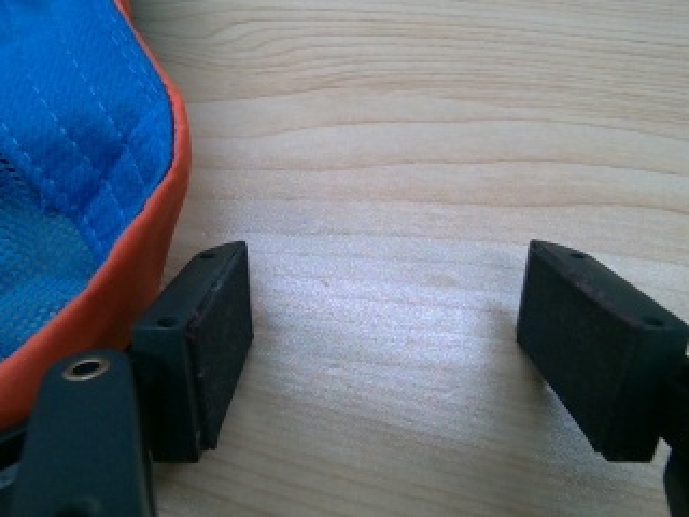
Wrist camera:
<question>What's the camera's distance to the spot at pixel (78, 240)? In cm, please. Digits only.</question>
<answer>12.7</answer>
<question>From this vantage point, how far off is the spot at pixel (386, 37)? In cm, please. Digits only.</question>
<answer>16.0</answer>
<question>If you measured from the camera, how much farther would the spot at pixel (390, 54) be than the spot at pixel (614, 397)? In cm, please. Digits only.</question>
<answer>8.9</answer>
<question>Can you tell if the spot at pixel (675, 194) is more than 30 cm away from the camera?</question>
<answer>nope</answer>
